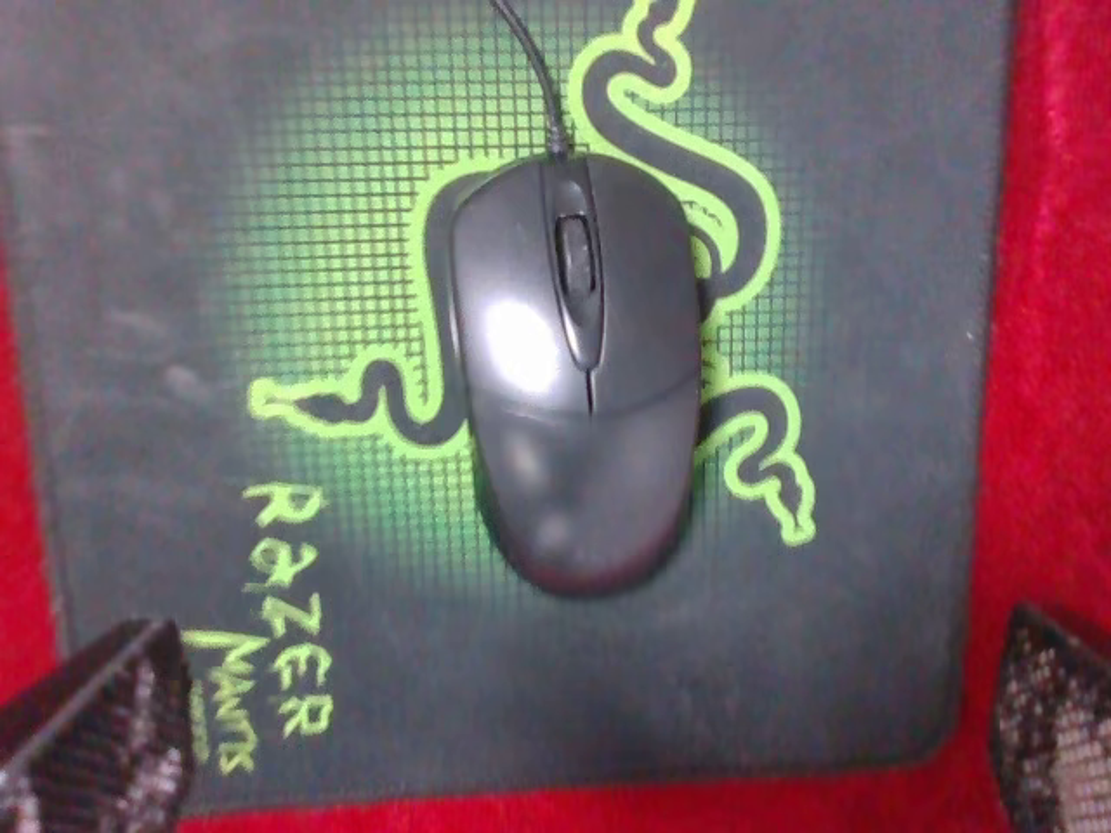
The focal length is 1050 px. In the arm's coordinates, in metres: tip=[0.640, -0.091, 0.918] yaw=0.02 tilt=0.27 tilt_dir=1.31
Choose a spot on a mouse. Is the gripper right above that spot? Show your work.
Mouse: at (577, 320)
Spot straight below the gripper: (509, 466)
Gap right in the picture ≈ 0.016 m
Gap up in the picture ≈ 0.035 m
Picture right, in the arm's axes = (cos(yaw), sin(yaw)) = (cos(0.02), sin(0.02)) = (1.000, 0.020)
Picture up, in the arm's axes = (-sin(yaw), cos(yaw)) = (-0.020, 1.000)
Move = gap right × picture right + gap up × picture up = 0.016 × (1.000, 0.020) + 0.035 × (-0.020, 1.000) = (0.015, 0.035) m
Target = tip + move = (0.640, -0.091) + (0.015, 0.035) = (0.655, -0.056) m
Length of the move = √(0.015² + 0.035²) = 0.038 m
Lined up (within 0.02 m)? 0.038 ≥ 0.02, so no
